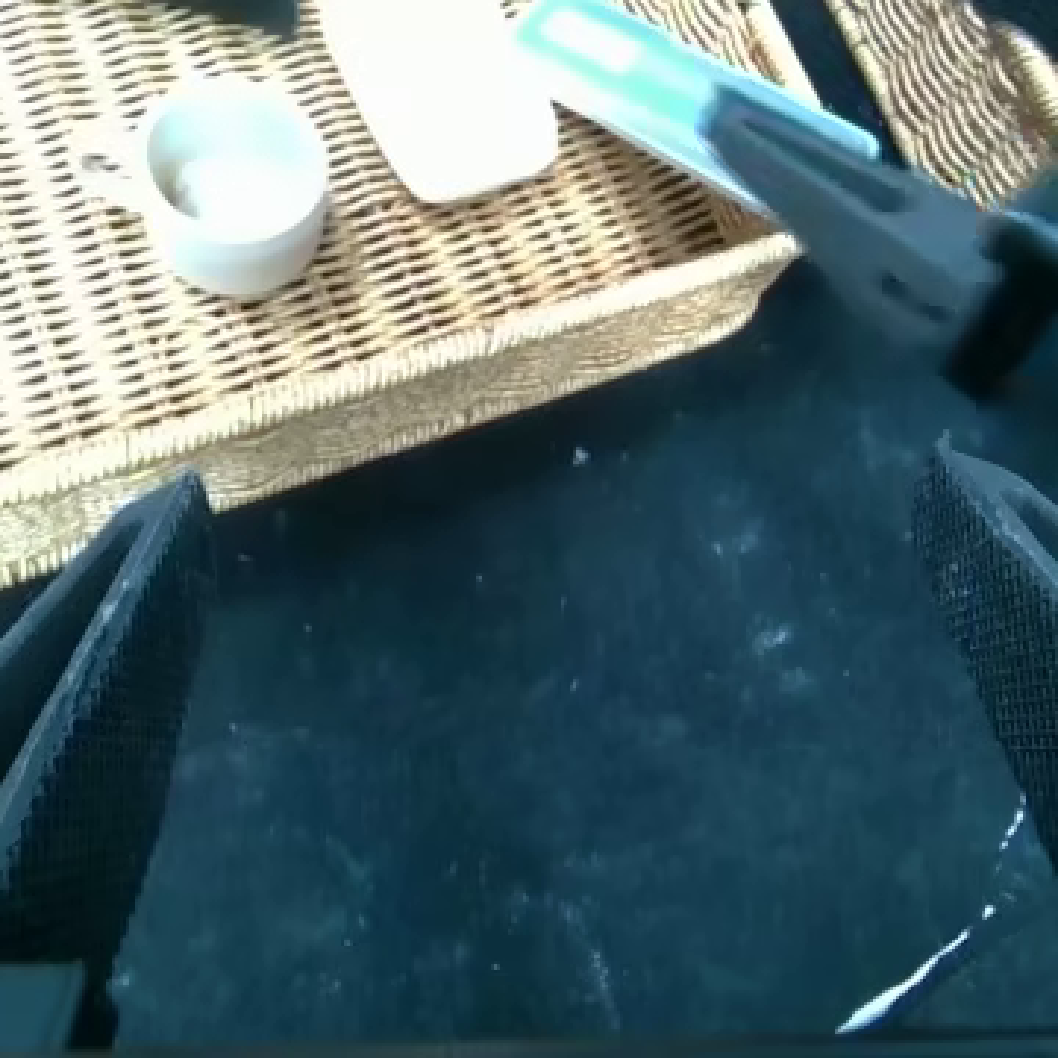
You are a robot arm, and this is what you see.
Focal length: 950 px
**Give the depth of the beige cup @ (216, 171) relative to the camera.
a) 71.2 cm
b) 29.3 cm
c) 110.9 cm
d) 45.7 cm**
b

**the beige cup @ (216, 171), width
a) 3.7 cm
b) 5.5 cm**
b

